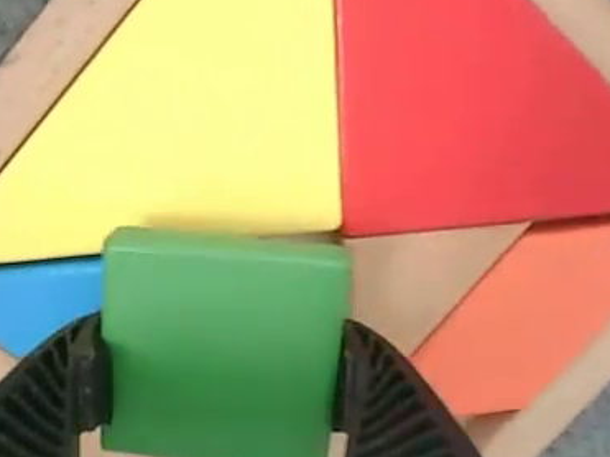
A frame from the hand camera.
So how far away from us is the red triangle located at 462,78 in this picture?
Around 5.0in.
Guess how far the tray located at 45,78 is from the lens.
Its depth is about 4.6in.
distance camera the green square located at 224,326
4.4in.
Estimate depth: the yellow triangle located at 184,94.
Estimated at 4.7in.
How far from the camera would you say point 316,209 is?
I'd estimate 5.1in.
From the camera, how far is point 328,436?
Around 4.6in.
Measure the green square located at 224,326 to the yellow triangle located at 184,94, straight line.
I get 1.5in.
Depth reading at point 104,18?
That's 4.5in.
